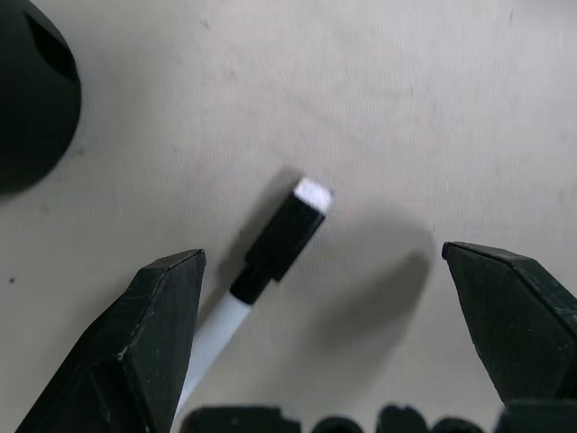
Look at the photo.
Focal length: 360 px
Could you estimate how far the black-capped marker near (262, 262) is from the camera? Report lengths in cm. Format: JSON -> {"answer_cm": 10.5}
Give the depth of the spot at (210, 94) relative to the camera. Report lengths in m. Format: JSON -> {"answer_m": 0.102}
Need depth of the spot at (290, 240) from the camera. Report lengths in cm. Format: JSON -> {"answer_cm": 10.5}
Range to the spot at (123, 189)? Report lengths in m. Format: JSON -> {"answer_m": 0.101}
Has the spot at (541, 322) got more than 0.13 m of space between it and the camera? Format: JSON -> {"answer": false}
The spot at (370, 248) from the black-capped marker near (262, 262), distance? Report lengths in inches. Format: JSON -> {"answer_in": 1.3}
